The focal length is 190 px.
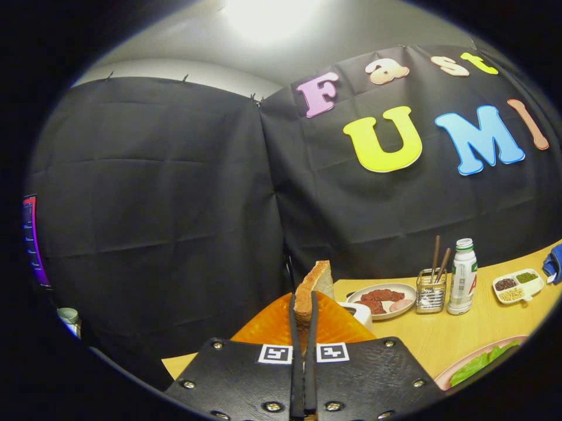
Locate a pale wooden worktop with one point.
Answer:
[469, 333]

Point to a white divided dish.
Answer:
[517,285]

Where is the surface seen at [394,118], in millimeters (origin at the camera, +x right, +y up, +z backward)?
(424, 420, -548)

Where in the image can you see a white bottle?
[462,278]

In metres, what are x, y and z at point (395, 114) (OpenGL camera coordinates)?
(0.431, 0.439, -0.542)

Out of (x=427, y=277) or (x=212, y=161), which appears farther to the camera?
(x=212, y=161)

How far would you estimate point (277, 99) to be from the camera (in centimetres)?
93.7

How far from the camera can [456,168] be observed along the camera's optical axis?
412mm

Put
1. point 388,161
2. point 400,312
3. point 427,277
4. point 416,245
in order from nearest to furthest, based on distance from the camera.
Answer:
point 400,312
point 427,277
point 416,245
point 388,161

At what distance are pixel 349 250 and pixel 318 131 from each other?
617mm

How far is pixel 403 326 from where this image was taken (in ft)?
0.879

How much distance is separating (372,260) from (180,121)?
40.73 inches

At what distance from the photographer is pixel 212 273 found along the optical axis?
636mm

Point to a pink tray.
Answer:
[455, 368]

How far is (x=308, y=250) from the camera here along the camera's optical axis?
0.832m

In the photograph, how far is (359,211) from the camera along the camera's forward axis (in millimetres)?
674

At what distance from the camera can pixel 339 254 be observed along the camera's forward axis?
73.1 centimetres

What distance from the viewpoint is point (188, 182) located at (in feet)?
2.132

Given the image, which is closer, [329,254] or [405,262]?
[405,262]

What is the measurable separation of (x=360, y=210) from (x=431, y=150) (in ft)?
1.275

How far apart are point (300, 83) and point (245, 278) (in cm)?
117.3
